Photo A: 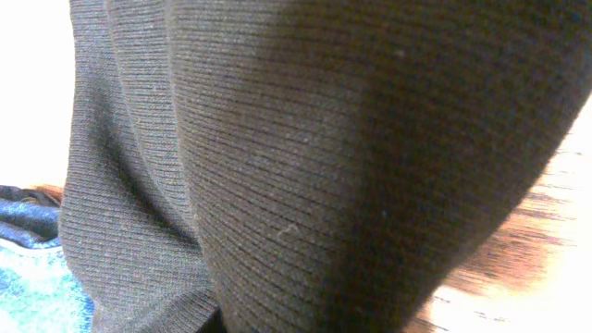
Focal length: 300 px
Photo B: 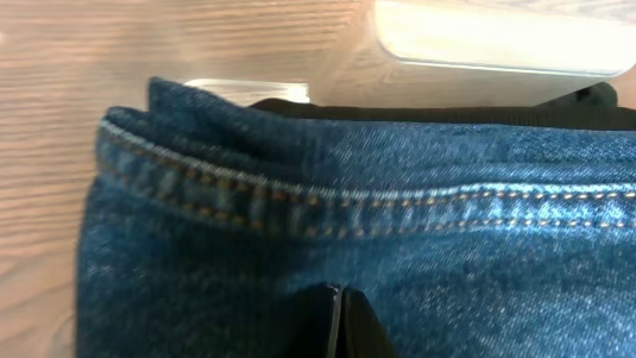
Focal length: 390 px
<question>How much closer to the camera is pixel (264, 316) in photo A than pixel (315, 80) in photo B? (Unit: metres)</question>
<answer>0.139 m</answer>
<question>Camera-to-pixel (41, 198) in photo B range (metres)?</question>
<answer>0.191 m</answer>
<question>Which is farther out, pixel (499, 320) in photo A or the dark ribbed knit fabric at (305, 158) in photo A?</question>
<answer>pixel (499, 320) in photo A</answer>
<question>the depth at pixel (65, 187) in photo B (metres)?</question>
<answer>0.192 m</answer>
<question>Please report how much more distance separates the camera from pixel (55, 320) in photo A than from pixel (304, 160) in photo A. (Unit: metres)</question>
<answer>0.085 m</answer>
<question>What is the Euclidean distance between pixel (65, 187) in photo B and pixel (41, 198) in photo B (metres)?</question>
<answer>0.012 m</answer>
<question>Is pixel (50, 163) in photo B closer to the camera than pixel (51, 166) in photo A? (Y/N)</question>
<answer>Y</answer>
